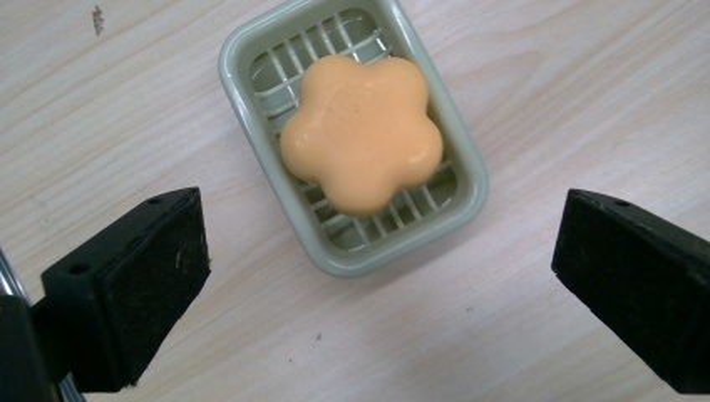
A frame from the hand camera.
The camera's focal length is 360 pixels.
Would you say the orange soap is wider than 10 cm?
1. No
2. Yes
1.
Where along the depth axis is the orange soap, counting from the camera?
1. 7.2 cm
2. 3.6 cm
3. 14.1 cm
3.
